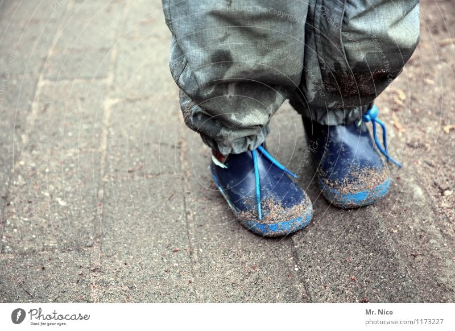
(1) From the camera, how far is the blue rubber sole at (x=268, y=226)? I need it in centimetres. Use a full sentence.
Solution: The camera is 71.6 centimeters from the blue rubber sole at (x=268, y=226).
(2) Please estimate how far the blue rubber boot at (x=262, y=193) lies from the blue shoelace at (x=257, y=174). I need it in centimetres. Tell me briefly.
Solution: It's about 2.0 centimeters.
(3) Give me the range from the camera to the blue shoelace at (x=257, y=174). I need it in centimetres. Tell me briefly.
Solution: I'd estimate 72.6 centimeters.
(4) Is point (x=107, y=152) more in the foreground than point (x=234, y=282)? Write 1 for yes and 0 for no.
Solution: 0
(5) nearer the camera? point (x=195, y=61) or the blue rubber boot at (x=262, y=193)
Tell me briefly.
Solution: Point (x=195, y=61), by the look of it.
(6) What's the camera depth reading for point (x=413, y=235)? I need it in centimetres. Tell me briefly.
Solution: 70.6 centimeters.
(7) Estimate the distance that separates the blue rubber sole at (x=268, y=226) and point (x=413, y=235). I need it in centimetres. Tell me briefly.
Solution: Roughly 14.4 centimeters.
